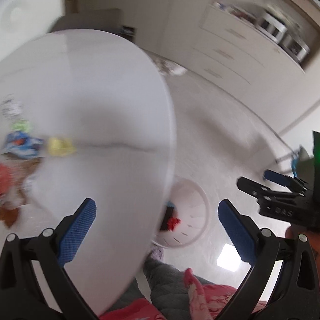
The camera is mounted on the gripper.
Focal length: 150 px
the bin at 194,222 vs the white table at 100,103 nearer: the white table
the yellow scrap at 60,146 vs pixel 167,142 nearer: the yellow scrap at 60,146
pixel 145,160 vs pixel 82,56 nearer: pixel 145,160
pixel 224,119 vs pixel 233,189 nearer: pixel 233,189
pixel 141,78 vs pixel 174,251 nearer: pixel 141,78
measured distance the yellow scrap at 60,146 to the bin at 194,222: 50.3 cm
